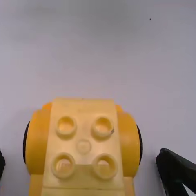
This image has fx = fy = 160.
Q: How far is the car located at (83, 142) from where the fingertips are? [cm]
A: 3.2 cm.
